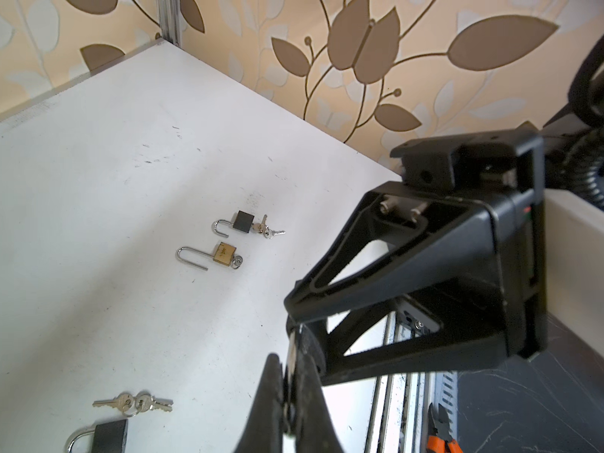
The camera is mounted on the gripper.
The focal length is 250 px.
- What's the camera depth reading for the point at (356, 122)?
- ~668 millimeters
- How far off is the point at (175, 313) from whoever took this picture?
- ~334 millimeters
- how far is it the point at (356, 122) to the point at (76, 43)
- ~618 millimeters
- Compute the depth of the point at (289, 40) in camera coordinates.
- ~592 millimeters
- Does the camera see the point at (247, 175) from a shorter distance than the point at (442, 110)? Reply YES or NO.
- YES
